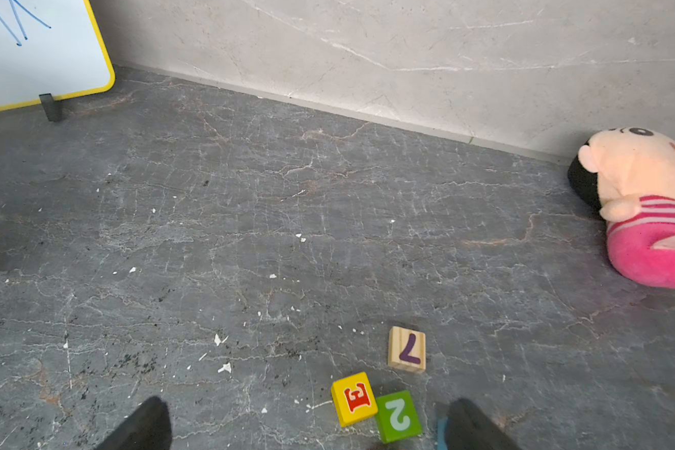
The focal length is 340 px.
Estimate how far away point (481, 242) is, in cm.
38.9
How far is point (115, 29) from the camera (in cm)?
52.1
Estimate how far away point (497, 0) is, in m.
0.391
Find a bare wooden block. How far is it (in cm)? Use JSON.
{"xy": [408, 342], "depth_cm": 30.3}
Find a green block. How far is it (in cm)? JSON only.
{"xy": [398, 419], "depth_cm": 26.7}
